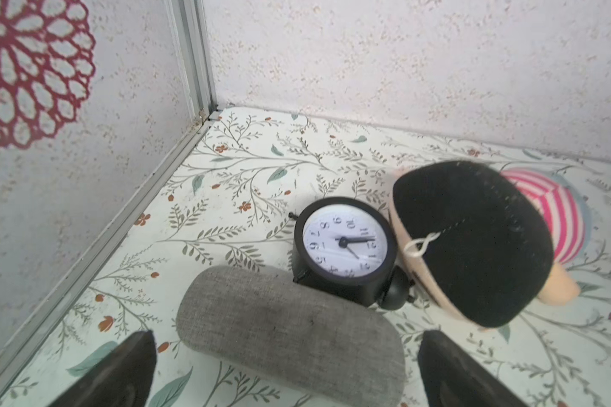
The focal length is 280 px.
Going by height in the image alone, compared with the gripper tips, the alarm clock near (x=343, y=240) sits higher.
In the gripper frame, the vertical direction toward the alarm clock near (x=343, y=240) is down.
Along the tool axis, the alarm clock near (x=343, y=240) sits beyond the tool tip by 131 millimeters.
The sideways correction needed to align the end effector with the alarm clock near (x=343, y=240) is 41 millimeters right.
